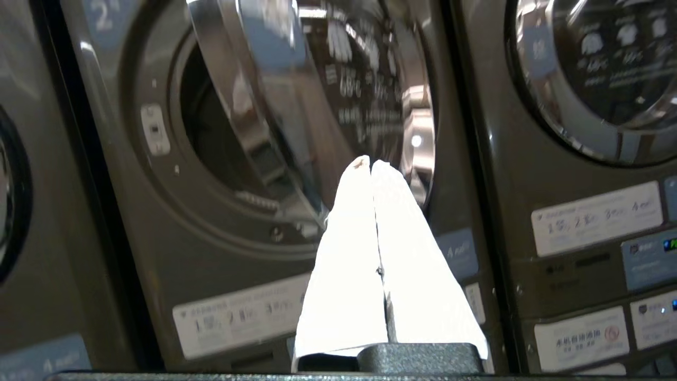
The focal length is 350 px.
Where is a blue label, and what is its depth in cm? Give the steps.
Position in the image: (455, 242)
Opposite edges: (452, 232), (468, 277)
Apparent size = √((468 − 452)² + (277 − 232)²) = 48 px
True size ≈ 9.6 cm
Depth = focal length × true size / apparent size = 350 × 9.6 / 48 = 70.0 cm
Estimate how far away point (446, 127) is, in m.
0.67
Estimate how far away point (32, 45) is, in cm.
56.2
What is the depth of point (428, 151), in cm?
64.2
